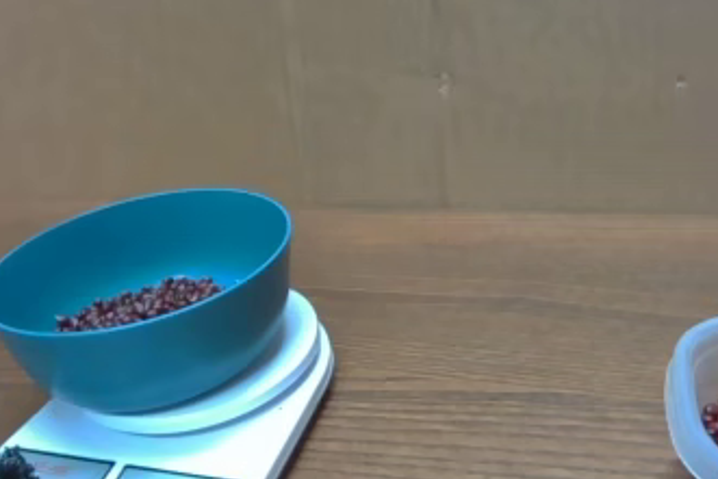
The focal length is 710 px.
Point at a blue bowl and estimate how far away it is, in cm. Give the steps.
Location: (137, 367)
Edge pixels: (0, 340), (286, 268)
Apparent span = √((286 − 0)² + (340 − 268)²) = 295 px
Real span ≈ 13.7 cm
Depth = focal length × real span ÷ apparent span = 710 × 13.7 ÷ 295 = 33.0 cm
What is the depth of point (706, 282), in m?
0.488
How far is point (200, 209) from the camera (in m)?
0.467
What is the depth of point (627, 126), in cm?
57.3
